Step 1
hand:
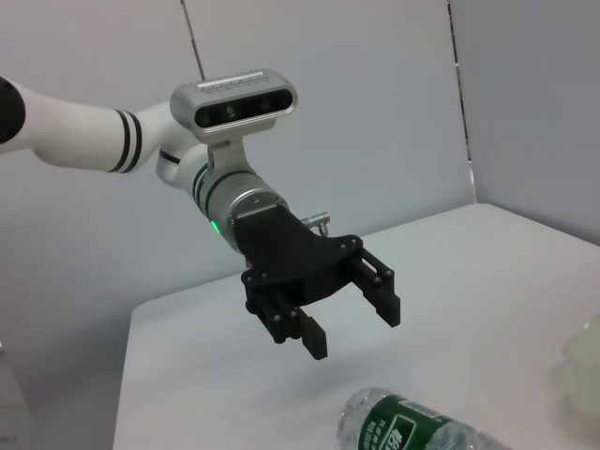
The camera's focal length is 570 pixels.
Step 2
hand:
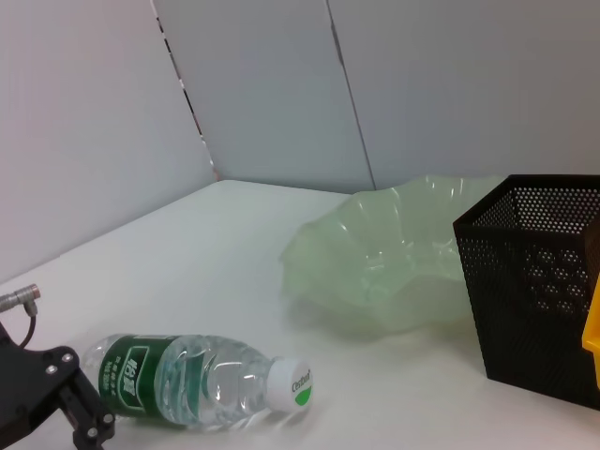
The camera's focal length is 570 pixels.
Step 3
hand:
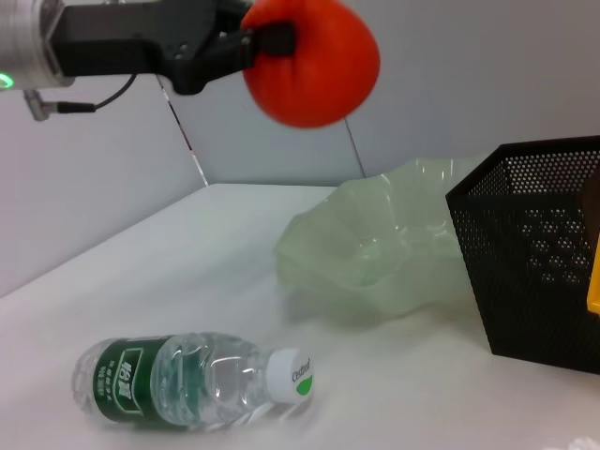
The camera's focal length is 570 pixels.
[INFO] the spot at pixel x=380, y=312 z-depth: 41.7 cm
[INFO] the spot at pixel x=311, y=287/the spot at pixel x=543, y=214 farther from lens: the spot at pixel x=311, y=287
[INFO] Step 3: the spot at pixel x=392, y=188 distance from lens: 54.2 cm
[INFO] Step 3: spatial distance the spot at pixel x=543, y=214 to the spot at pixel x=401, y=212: 26.0 cm
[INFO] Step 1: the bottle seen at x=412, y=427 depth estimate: 38.3 cm
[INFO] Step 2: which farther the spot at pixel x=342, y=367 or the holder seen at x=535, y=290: the spot at pixel x=342, y=367
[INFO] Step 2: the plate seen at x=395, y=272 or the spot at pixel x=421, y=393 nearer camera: the spot at pixel x=421, y=393
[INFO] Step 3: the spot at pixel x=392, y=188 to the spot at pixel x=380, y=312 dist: 16.3 cm
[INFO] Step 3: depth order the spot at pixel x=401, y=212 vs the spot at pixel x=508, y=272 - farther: the spot at pixel x=401, y=212
